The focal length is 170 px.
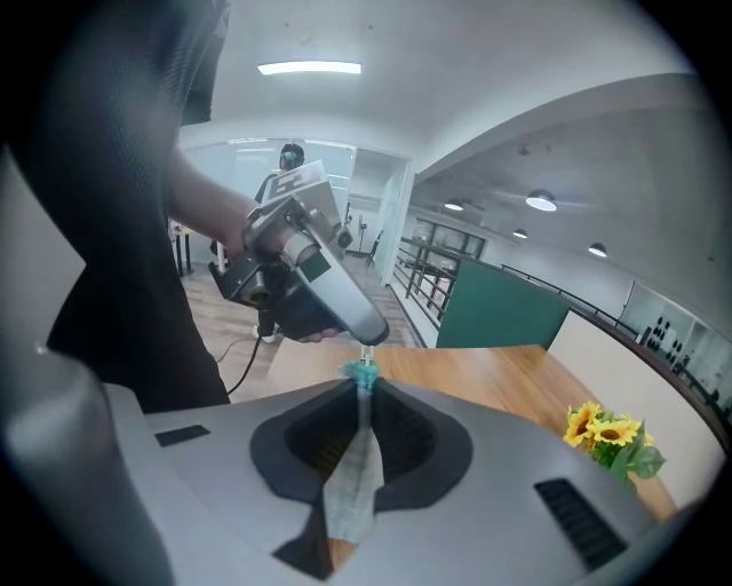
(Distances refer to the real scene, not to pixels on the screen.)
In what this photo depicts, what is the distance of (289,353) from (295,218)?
0.344 metres

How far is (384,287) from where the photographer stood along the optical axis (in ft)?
10.047

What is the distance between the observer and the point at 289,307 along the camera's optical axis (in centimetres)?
15.9

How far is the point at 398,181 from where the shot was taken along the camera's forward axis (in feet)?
8.707

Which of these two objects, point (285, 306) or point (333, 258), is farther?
point (285, 306)

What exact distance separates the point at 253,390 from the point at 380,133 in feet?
11.340

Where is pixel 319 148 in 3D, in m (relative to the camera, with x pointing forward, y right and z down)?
(2.139, -0.729, -2.225)

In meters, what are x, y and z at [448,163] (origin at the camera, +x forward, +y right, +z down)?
(1.756, 1.028, -1.644)

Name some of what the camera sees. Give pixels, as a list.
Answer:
- grey zipper pouch (351, 486)

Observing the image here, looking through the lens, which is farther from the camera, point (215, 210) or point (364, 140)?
point (364, 140)

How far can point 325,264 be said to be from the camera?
11.9 centimetres

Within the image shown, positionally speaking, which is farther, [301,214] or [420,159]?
[420,159]

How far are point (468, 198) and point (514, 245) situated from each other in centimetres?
232.4

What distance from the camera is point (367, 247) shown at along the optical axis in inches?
152.33

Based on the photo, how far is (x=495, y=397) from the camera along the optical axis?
319 mm

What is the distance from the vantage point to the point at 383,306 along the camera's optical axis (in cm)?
243.0

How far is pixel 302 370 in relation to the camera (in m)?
0.340

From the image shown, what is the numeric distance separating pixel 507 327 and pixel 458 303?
0.359 metres
